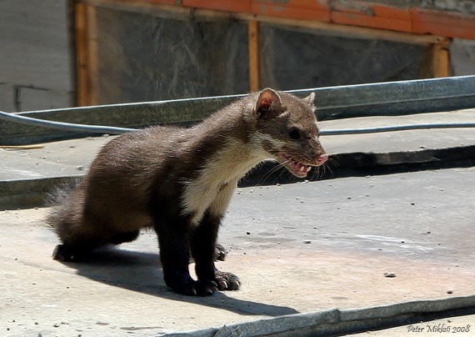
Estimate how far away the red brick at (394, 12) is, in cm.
1135.9
